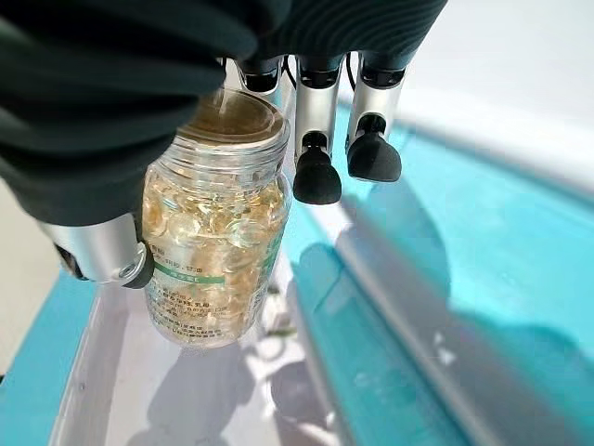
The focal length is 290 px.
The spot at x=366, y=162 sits 8.7 centimetres from the camera.
